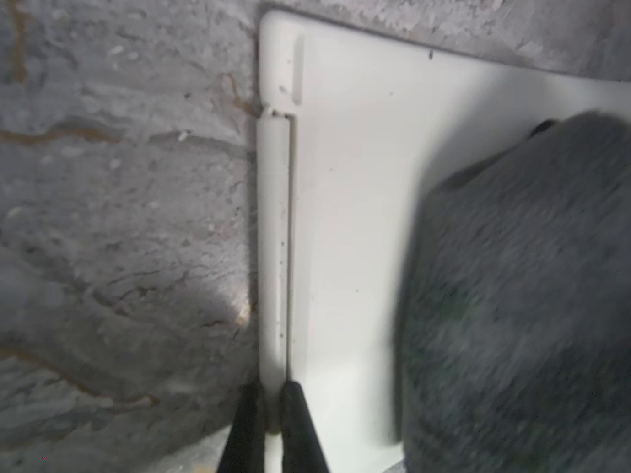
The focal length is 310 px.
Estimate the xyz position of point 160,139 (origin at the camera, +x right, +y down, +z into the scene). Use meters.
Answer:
(-0.032, -0.019, 0.059)

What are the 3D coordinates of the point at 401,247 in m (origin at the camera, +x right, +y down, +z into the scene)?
(0.027, 0.003, 0.105)

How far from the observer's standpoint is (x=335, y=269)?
92 millimetres

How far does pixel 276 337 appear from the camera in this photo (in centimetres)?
8.5

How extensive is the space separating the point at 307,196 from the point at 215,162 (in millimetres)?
24

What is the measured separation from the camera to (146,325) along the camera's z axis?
68mm

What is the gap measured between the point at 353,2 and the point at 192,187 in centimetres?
5.7

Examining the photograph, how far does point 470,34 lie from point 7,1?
11.3 cm

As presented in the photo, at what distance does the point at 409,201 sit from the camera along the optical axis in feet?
0.328

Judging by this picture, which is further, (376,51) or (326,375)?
(326,375)

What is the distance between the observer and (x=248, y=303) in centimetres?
8.1

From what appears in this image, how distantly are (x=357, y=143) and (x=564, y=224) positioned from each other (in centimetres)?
6.0

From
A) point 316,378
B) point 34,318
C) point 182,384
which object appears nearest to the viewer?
point 34,318

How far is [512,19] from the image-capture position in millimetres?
107

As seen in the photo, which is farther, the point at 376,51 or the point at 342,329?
the point at 342,329

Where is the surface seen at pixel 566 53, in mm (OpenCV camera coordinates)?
(92, -64, 128)

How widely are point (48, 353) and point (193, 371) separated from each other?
0.106 ft

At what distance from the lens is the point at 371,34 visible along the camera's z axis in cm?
7.9

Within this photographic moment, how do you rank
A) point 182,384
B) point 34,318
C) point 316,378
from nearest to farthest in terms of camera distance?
point 34,318
point 182,384
point 316,378

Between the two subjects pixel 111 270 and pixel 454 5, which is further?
pixel 454 5

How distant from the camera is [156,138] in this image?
0.059m

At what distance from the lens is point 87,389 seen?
0.064 meters

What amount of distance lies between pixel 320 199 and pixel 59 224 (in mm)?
59
